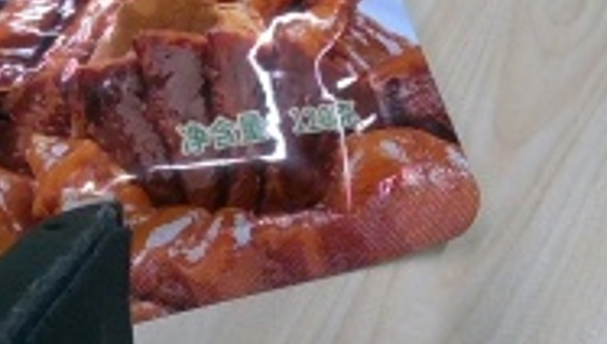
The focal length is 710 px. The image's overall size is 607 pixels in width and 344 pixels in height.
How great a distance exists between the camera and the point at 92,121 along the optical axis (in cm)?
15.5

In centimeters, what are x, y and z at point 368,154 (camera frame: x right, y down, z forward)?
(1.5, -0.4, 16.3)

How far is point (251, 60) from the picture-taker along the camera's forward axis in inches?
6.55

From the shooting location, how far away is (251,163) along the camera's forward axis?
159 millimetres

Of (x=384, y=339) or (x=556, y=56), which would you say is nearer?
(x=384, y=339)

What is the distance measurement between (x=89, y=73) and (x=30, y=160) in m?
0.02

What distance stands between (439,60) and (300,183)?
0.205 ft

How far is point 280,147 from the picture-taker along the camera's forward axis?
0.528 ft

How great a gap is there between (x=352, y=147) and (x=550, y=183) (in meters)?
0.05

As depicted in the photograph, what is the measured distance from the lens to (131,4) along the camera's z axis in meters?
0.17

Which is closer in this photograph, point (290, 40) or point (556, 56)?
point (290, 40)

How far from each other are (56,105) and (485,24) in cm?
12.0

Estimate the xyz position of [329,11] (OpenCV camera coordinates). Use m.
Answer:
(0.007, -0.040, 0.176)

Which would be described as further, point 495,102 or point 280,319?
point 495,102

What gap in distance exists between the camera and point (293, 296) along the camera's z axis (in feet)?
0.50

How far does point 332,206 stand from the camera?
0.16 meters

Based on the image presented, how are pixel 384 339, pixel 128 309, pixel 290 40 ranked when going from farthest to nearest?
pixel 290 40
pixel 384 339
pixel 128 309

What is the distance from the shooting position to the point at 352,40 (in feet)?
0.57

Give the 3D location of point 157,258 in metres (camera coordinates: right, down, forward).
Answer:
(-0.031, 0.019, 0.152)

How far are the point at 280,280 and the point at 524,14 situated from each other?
4.43 inches

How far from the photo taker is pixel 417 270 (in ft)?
0.52

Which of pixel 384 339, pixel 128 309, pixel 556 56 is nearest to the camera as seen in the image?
pixel 128 309
